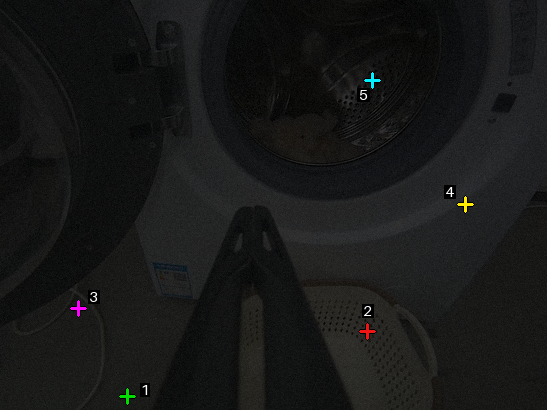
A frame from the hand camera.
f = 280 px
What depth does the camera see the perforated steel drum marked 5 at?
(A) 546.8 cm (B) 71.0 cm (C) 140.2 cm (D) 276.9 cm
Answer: (B) 71.0 cm
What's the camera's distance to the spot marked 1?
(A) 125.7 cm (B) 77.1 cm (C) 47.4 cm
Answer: (C) 47.4 cm
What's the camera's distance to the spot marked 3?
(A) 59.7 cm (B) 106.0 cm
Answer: (A) 59.7 cm
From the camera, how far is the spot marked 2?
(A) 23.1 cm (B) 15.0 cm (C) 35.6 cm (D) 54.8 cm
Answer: (D) 54.8 cm
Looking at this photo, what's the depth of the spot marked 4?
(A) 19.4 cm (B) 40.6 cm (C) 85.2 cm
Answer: (B) 40.6 cm
